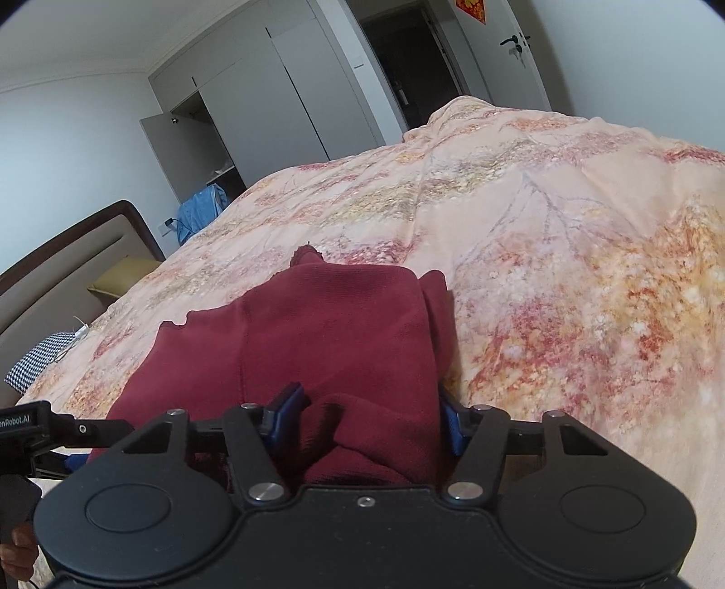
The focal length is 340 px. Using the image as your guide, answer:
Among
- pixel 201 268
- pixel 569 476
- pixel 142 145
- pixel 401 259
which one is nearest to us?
pixel 569 476

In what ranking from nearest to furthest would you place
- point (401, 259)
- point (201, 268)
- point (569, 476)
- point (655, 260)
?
1. point (569, 476)
2. point (655, 260)
3. point (401, 259)
4. point (201, 268)

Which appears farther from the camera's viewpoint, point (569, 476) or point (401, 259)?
point (401, 259)

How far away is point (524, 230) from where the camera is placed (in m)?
0.234

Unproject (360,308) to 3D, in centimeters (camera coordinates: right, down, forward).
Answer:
(-0.4, -0.2, 17.9)

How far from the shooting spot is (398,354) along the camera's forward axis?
0.460 ft

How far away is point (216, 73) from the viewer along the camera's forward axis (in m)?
2.274

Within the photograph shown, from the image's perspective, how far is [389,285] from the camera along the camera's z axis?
0.182 metres

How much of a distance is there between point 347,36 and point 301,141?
1030 millimetres

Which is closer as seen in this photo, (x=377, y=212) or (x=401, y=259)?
(x=401, y=259)

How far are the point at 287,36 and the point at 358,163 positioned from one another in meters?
2.057

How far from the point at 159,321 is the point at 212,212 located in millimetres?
2342

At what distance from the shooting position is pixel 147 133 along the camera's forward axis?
7.472 feet

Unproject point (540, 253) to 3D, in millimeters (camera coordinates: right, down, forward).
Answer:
(115, -39, 202)

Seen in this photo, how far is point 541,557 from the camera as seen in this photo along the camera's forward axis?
3.6 cm

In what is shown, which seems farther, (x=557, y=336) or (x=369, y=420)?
(x=557, y=336)

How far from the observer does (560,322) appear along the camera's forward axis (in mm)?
152

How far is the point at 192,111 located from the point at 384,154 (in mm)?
2953

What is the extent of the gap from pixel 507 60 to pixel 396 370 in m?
2.470

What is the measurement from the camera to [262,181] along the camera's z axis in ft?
5.213

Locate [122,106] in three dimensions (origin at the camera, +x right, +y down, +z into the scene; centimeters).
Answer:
(-219.9, -185.1, 199.0)

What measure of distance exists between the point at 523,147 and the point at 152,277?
1.222 metres

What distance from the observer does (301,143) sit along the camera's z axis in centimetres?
262.0
